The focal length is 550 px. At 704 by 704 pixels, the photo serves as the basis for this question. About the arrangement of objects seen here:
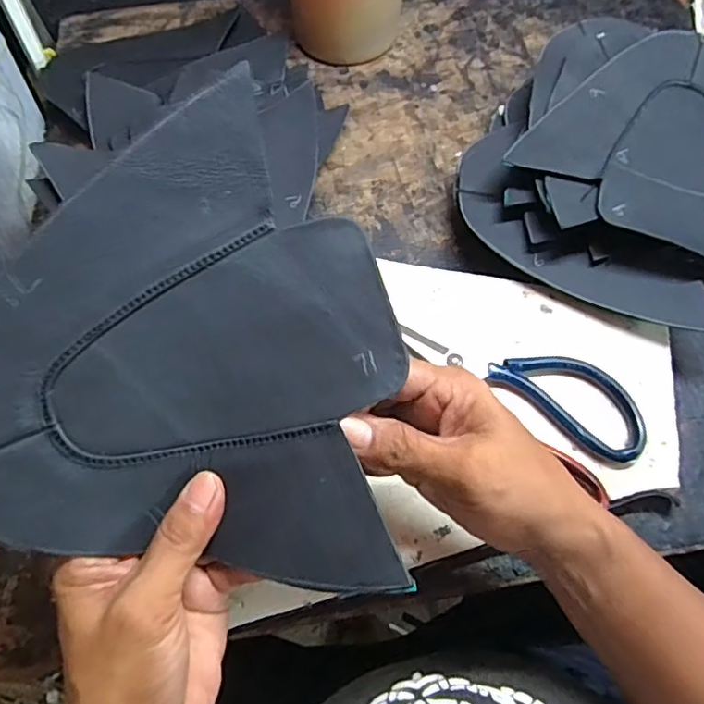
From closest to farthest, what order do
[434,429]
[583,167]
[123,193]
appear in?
[123,193] < [434,429] < [583,167]

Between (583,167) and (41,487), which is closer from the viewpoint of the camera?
(41,487)

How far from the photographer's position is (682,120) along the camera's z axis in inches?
16.40

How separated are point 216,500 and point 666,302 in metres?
0.327

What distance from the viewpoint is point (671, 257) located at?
39.1 cm

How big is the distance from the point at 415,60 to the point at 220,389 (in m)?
0.447

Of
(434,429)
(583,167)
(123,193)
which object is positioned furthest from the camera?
(583,167)

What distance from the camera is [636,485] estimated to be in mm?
349

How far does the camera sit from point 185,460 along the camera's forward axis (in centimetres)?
25.0

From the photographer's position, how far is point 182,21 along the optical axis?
576mm

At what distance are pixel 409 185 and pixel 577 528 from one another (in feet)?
1.061

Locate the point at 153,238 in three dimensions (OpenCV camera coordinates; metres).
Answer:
(-0.085, -0.049, 0.232)

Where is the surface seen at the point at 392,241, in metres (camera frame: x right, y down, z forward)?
(0.033, -0.093, 0.452)

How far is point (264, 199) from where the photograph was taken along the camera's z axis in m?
0.242

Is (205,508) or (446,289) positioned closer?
(205,508)

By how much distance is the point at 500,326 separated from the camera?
1.288ft

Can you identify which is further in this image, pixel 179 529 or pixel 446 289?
pixel 446 289

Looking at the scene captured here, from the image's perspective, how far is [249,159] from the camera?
0.240 m

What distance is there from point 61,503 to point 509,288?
31.5 centimetres

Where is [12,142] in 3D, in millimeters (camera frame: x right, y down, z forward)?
(-298, -186, 470)

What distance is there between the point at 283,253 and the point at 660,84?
0.366 metres

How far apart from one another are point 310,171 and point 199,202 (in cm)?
23.2

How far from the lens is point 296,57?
54.9 centimetres
